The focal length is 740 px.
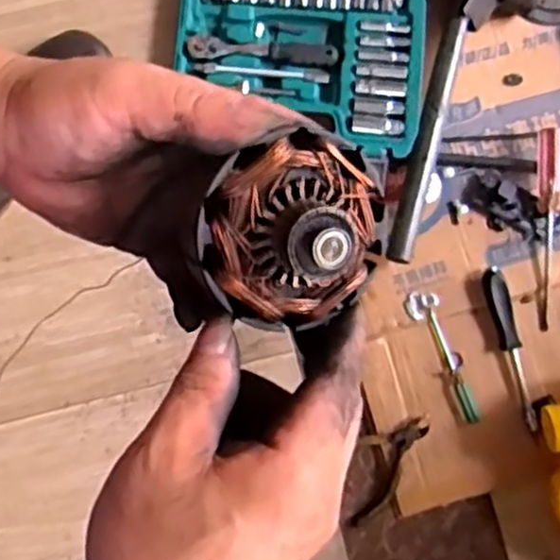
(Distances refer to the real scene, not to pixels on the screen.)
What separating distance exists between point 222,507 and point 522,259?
585 millimetres

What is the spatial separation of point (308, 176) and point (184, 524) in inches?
5.05

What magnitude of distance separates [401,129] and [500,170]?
11.3 cm

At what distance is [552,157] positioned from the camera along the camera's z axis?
750 mm

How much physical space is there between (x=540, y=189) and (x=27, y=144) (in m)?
0.599

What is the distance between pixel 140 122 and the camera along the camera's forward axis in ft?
0.871

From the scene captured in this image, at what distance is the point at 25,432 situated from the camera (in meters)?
0.737

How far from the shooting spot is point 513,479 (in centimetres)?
74.1

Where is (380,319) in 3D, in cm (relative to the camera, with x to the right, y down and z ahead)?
(9.7, 3.8, 74.3)

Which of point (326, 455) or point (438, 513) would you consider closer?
point (326, 455)

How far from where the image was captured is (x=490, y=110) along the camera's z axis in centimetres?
78.5

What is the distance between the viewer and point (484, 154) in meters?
0.774

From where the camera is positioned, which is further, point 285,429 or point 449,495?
point 449,495

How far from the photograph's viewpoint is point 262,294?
28.0cm

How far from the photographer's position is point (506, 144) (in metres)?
0.777

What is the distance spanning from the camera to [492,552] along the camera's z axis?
75.0 cm

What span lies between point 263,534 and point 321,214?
106 mm

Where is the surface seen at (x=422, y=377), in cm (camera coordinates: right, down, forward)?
(13.8, 9.3, 74.4)

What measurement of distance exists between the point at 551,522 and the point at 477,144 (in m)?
0.373

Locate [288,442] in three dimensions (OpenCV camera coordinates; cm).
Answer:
(0.3, 5.4, 25.4)
